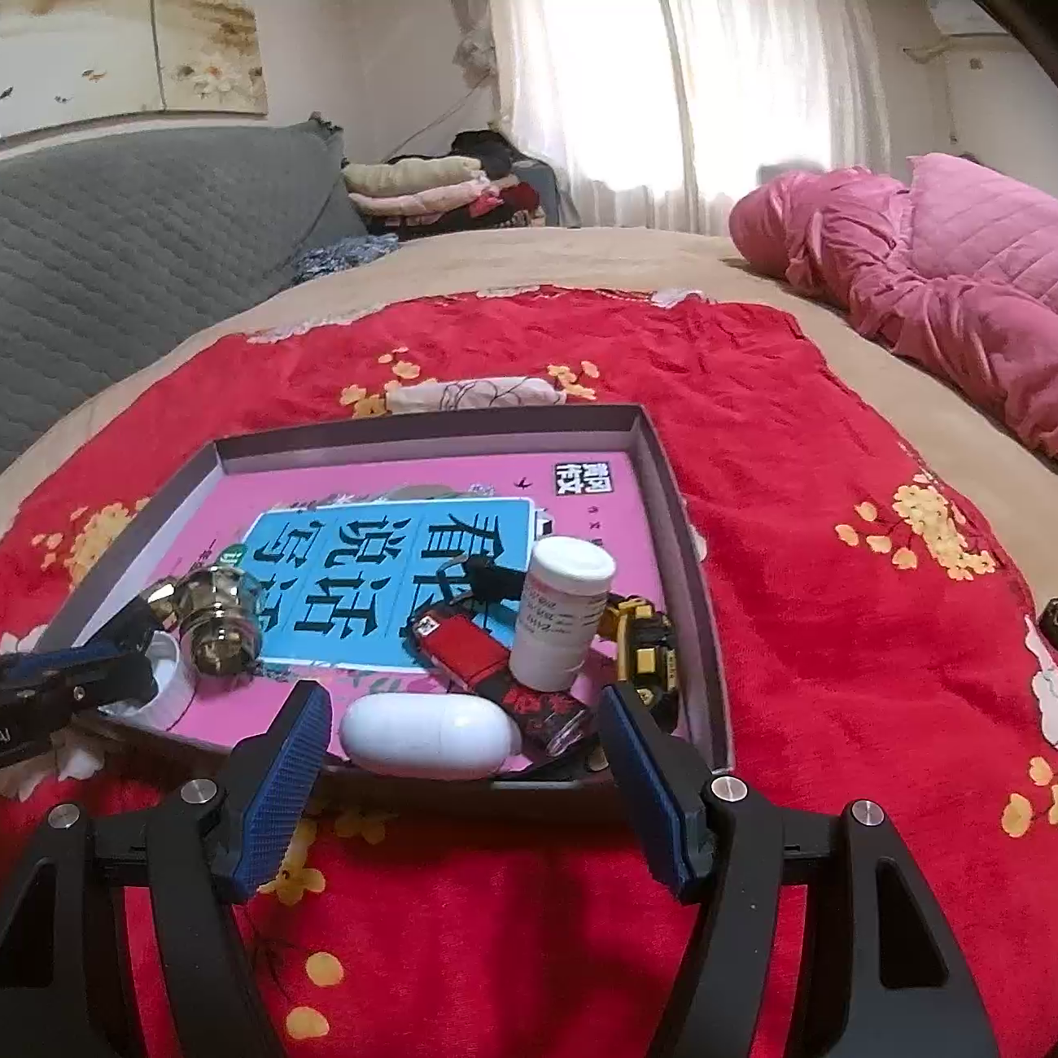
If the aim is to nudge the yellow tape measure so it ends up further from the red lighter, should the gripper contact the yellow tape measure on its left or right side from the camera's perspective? Left
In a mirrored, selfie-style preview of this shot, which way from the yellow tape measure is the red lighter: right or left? Right
